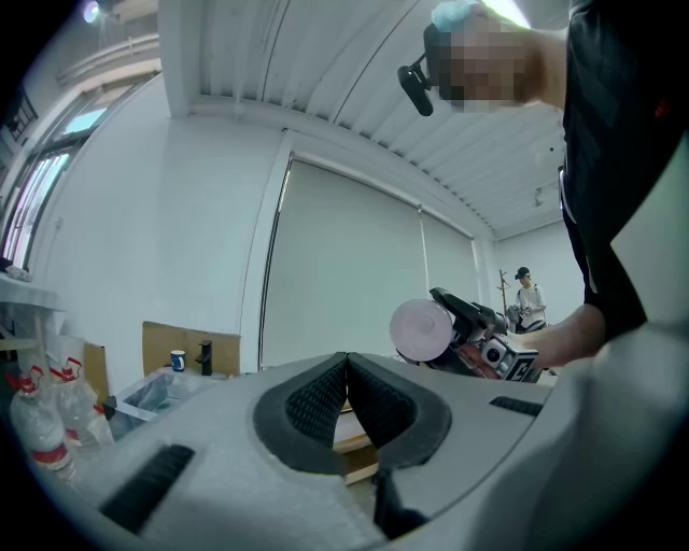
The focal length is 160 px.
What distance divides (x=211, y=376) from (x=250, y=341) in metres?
0.27

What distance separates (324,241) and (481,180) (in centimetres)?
274.5

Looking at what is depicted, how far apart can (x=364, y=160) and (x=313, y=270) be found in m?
1.42

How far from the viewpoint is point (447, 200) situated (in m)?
2.37

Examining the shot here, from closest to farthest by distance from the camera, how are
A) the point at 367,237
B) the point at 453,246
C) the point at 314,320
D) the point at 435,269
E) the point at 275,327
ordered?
the point at 275,327
the point at 314,320
the point at 367,237
the point at 435,269
the point at 453,246

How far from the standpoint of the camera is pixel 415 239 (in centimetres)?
205.3

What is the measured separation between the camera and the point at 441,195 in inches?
90.98

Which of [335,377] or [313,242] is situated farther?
[313,242]

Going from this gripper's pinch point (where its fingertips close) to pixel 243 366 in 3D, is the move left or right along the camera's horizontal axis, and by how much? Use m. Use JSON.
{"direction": "left", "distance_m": 0.552}

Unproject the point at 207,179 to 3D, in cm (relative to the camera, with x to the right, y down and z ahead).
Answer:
(-98.4, -67.3, 86.5)

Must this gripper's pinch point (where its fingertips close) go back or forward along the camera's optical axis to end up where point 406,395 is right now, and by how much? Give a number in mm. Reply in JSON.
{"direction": "back", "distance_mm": 53}

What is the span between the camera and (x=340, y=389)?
0.09 metres

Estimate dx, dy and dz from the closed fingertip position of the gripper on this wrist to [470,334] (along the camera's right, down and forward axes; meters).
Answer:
(0.174, 0.036, 0.079)

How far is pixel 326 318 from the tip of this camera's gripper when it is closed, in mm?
1197

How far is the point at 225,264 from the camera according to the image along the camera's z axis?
0.83 m

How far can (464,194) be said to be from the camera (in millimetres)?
2396

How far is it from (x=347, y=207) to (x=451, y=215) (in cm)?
217.9

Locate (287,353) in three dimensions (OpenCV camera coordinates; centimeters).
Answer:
(-40.0, 58.4, 105.9)

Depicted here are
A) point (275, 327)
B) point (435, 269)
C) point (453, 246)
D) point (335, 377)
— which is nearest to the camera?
point (335, 377)

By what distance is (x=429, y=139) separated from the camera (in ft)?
4.91

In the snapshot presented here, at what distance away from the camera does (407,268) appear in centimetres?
184.0

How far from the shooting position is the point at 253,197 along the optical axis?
1000mm

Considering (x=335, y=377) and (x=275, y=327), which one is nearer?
(x=335, y=377)

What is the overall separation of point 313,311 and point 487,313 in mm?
1143

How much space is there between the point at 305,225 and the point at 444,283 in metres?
2.06

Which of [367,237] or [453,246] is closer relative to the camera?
[367,237]

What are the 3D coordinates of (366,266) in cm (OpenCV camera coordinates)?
(22.2, -5.9, 156.3)
